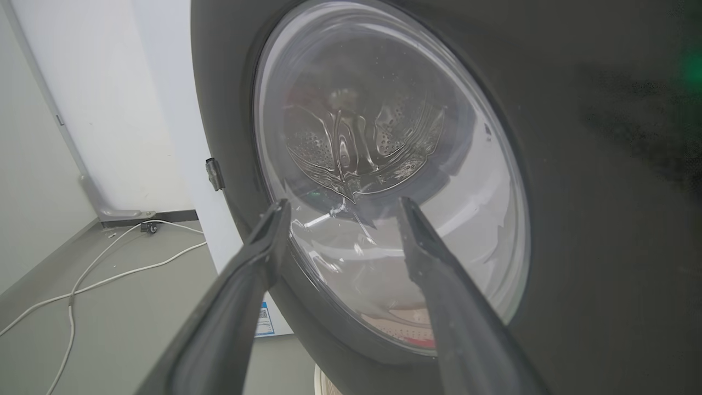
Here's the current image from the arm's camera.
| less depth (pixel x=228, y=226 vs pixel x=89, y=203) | pixel x=228, y=226 |
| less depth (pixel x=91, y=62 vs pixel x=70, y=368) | pixel x=70, y=368 |
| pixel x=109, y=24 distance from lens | 0.787 metres |
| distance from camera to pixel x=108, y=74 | 0.854 metres |
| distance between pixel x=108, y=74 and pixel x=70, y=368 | 0.855 metres |
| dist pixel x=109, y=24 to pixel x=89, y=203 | 0.674 metres |
